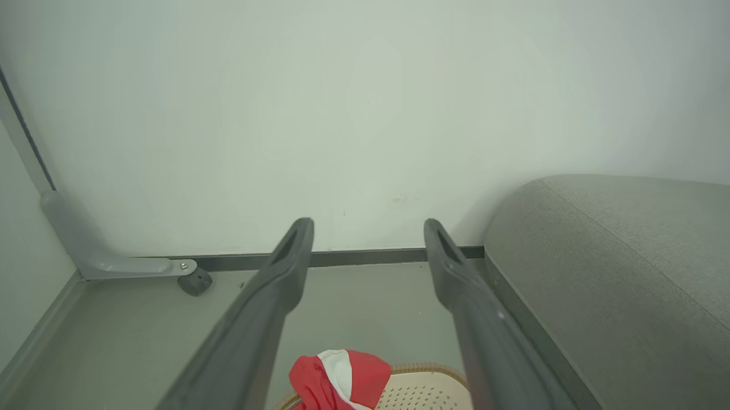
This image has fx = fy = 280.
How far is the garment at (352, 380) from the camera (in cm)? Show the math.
Actual size: about 13.6 cm
Edges: (290, 380), (388, 380)
Apparent size = 388 - 290 = 98 px
Depth = focal length * actual size / apparent size = 280 * 13.6 / 98 = 38.9 cm
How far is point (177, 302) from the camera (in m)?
0.576
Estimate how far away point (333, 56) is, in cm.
44.7
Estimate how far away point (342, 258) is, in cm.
72.4
